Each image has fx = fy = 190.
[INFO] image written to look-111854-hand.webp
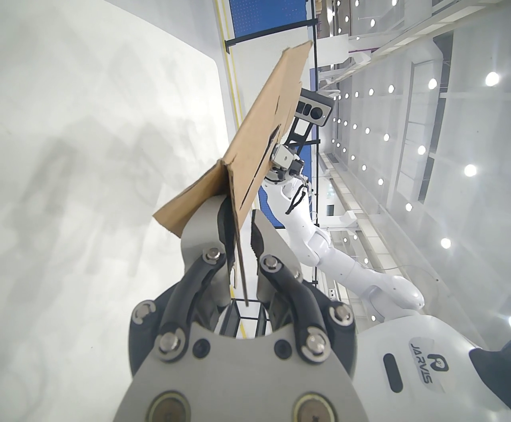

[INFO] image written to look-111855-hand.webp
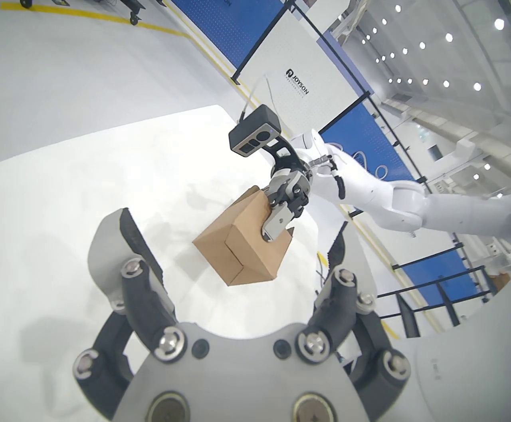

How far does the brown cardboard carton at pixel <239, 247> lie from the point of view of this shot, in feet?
0.7 feet

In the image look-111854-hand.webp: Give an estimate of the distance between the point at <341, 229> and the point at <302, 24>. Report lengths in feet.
16.3 feet

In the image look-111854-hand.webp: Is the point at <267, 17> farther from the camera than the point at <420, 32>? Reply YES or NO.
NO

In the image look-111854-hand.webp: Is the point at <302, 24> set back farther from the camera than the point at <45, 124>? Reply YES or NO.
YES

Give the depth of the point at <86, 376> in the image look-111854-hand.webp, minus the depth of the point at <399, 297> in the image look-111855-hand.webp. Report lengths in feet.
-4.9 feet

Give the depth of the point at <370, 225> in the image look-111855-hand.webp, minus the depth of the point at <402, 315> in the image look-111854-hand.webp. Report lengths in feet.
8.8 feet

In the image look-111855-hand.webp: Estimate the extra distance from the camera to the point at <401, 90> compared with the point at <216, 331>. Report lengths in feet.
14.0 feet

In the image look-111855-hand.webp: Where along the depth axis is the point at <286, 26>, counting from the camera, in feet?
7.3 feet

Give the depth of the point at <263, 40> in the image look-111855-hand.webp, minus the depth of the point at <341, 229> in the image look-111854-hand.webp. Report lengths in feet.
-10.8 feet

